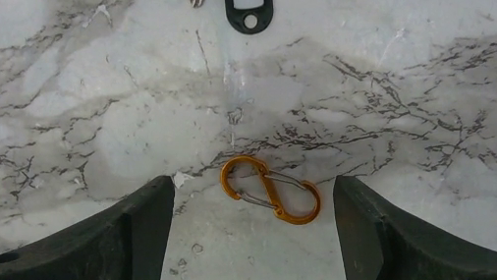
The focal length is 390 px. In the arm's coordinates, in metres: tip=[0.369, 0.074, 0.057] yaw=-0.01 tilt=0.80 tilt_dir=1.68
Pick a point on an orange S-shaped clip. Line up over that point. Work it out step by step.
Orange S-shaped clip: pixel (267, 177)
Going straight down, the gripper lands at: (265, 165)
Error right in the picture ≈ 0.001 m
Error up in the picture ≈ -0.005 m
Picture right, in the arm's axes = (cos(yaw), sin(yaw)) = (cos(-0.01), sin(-0.01)) = (1.000, -0.010)
Picture up, in the arm's axes = (-sin(yaw), cos(yaw)) = (0.010, 1.000)
Move = error right · picture right + error up · picture up = 0.001 · (1.000, -0.010) + (-0.005) · (0.010, 1.000) = (0.001, -0.005) m
New position = tip + move = (0.369, 0.074) + (0.001, -0.005) = (0.370, 0.069) m
Length of the move = √(0.001² + (-0.005)²) = 0.005 m
Lined up before moving (within 0.02 m)? 0.005 < 0.02, so yes
